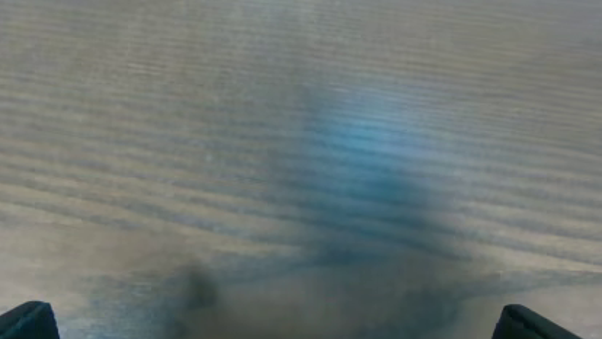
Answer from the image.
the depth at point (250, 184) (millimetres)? approx. 195 mm
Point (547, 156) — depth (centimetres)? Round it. approx. 22 cm
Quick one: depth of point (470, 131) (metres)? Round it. approx. 0.22 m
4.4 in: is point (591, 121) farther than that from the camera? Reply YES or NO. YES
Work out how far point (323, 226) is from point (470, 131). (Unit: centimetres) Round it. approx. 8 cm
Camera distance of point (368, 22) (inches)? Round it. approx. 10 in
